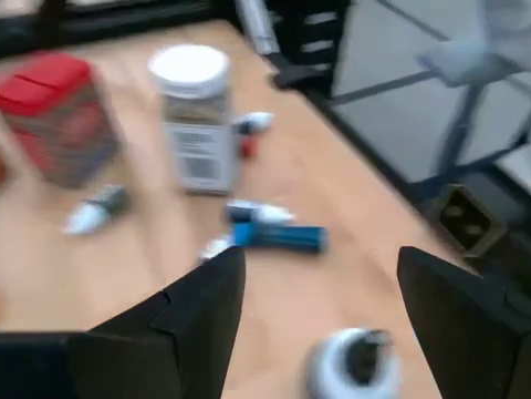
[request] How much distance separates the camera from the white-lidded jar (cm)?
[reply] 23.1
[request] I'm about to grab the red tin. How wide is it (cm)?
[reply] 6.6
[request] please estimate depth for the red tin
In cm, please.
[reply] 24.7
